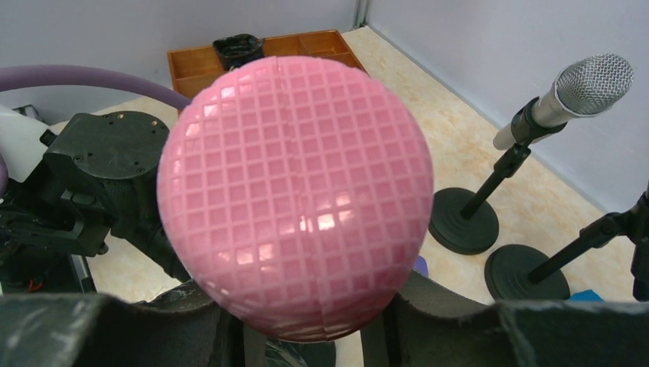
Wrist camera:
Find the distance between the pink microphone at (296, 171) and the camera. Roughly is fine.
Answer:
2 inches.
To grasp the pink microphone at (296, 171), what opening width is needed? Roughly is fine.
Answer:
2 inches.
